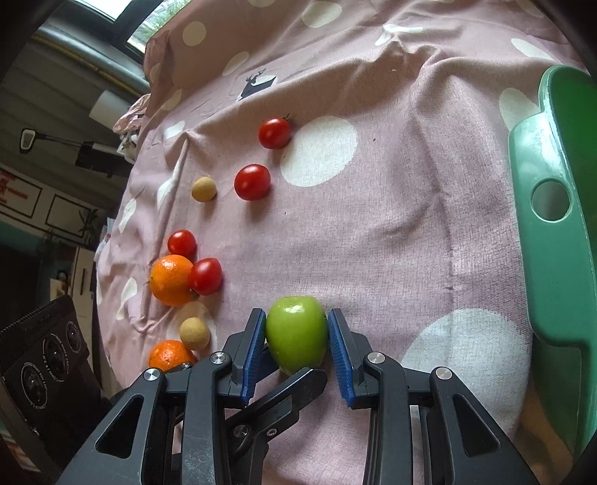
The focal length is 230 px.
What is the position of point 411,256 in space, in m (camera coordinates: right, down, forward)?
(0.059, 0.000, 0.109)

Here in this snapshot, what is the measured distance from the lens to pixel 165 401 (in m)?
0.060

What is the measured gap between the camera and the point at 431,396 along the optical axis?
62 mm

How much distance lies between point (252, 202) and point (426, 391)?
0.581 feet

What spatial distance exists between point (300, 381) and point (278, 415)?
1.9 centimetres

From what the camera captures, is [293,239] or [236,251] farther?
[236,251]

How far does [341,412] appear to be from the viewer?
10.2cm

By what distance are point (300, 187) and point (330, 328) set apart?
0.106 meters

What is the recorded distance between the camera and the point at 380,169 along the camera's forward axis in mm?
137

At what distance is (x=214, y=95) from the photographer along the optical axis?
30.8cm

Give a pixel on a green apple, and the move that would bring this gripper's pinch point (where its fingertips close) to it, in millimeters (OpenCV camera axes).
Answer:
[297, 334], offset (-1, 0, -26)

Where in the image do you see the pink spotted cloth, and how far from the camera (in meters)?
(372, 224), 0.129 meters

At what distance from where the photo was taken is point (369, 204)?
0.135 meters

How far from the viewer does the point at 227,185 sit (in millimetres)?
214

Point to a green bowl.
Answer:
[559, 224]

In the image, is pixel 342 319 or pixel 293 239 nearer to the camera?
pixel 342 319

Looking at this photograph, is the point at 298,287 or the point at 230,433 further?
the point at 298,287

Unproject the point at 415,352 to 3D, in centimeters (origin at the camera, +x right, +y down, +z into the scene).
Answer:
(5.5, 4.5, 9.1)

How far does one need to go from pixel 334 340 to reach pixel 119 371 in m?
0.364

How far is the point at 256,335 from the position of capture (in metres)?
0.096

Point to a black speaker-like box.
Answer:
[44,358]
